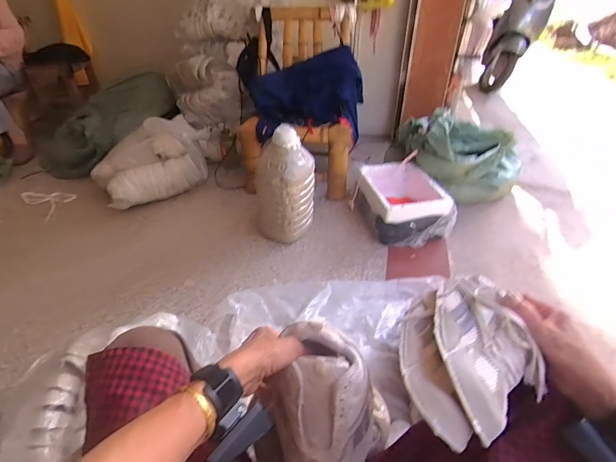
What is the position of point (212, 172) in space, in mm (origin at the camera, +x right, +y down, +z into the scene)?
(-451, -275, 1656)

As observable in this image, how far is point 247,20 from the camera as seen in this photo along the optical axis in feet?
5.04

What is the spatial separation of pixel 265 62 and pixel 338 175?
0.59 m

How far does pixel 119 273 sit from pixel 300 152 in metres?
0.73

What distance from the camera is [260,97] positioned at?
4.700 feet

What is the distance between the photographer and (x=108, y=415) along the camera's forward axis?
14.80 inches

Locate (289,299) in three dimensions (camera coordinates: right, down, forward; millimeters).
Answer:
(-57, 210, 1082)

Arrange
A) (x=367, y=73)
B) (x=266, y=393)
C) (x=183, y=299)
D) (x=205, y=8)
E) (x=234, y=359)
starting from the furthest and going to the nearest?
(x=367, y=73) → (x=205, y=8) → (x=183, y=299) → (x=266, y=393) → (x=234, y=359)

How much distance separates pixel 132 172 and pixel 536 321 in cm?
139.1

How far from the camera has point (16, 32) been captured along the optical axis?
5.671ft

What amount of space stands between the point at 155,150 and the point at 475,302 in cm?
141.0

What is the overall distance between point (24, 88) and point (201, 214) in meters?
1.38

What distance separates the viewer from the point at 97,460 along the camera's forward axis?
0.25 m

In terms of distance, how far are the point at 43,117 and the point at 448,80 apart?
230.5cm

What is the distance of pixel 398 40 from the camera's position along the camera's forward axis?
1.68 metres

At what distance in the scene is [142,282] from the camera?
3.770 ft

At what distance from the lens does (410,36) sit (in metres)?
1.64

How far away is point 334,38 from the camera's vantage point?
147.0cm

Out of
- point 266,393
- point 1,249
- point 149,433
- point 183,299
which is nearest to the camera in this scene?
point 149,433

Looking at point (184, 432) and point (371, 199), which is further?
point (371, 199)

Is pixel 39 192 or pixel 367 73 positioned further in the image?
pixel 367 73

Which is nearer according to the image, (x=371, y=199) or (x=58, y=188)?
(x=371, y=199)

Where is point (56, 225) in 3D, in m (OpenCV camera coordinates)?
(-1.002, -0.023, 1.402)
